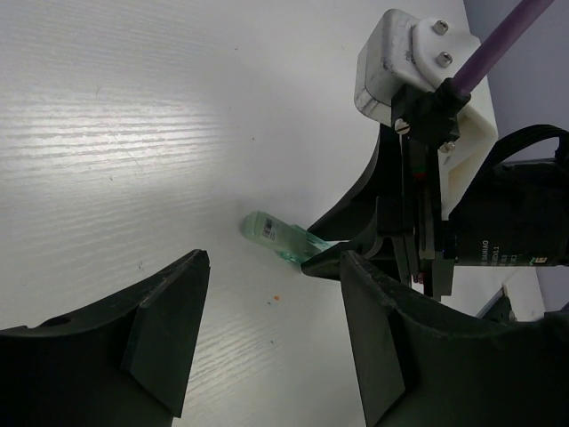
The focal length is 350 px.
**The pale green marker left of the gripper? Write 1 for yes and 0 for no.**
0

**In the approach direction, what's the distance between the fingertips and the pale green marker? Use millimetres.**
61

